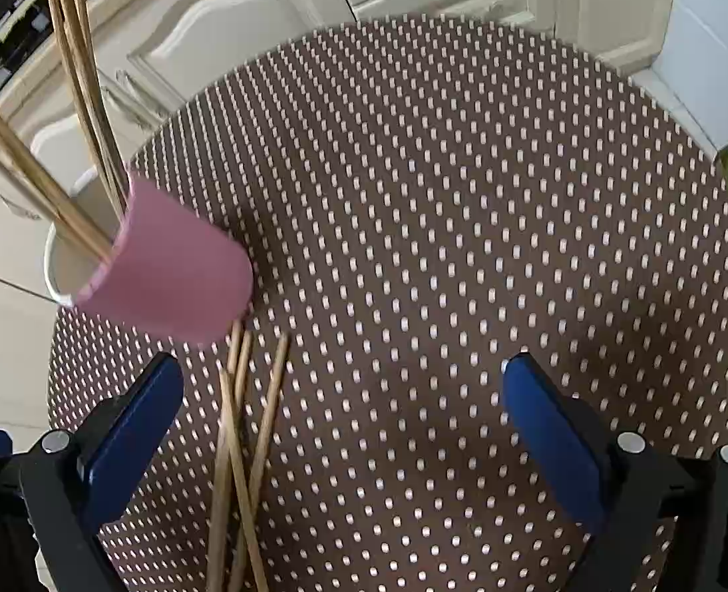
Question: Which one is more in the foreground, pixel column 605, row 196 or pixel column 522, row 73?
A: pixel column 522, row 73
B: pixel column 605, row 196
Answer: B

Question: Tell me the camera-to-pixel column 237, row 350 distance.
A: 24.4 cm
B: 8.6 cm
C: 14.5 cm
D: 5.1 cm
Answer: A

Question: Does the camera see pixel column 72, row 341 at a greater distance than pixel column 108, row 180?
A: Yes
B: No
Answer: A

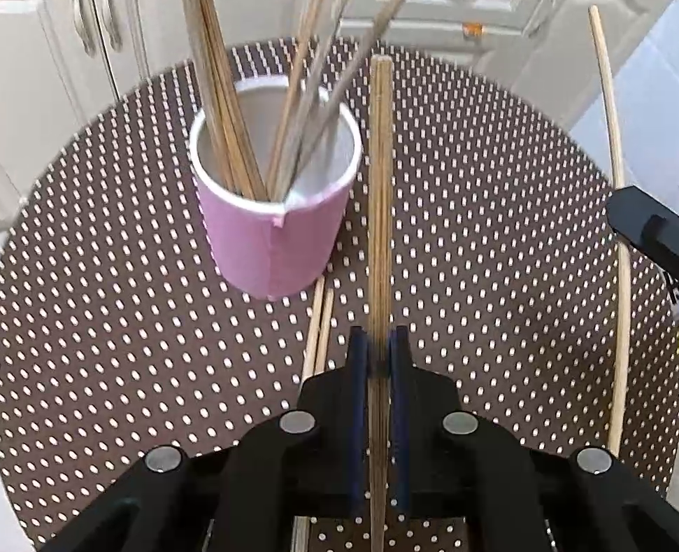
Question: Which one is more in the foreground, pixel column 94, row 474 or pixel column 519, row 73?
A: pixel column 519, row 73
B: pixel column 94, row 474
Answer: B

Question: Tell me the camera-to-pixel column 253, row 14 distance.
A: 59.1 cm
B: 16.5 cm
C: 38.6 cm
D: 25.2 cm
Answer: A

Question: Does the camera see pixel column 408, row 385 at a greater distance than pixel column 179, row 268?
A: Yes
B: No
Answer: B

